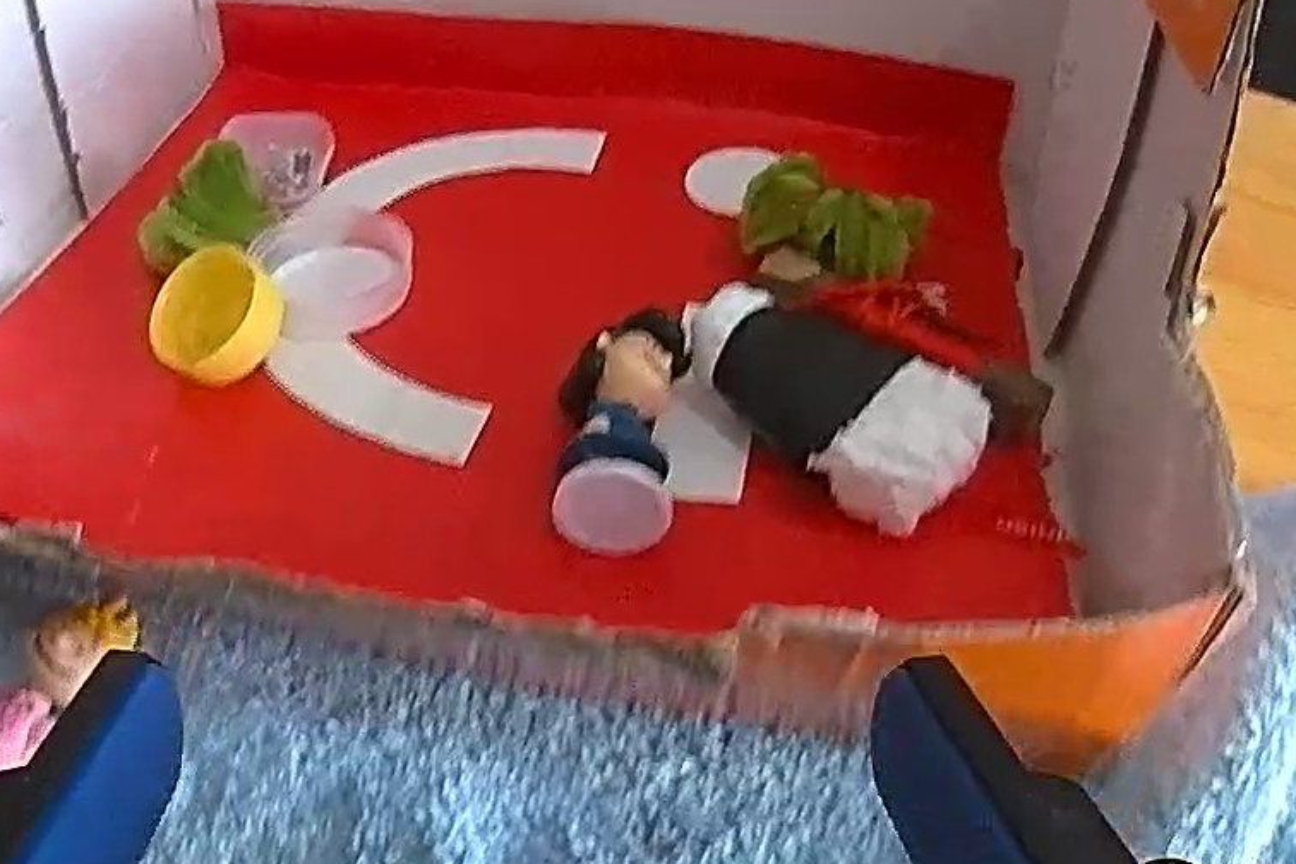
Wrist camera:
Which way in the image should the dark-haired figurine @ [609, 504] be dragged so it ends up nearer the yellow cup, right or left?
left
Wedging a spacer between the dark-haired figurine and the yellow cup, should it be placed just left or right of the yellow cup in the image?
right
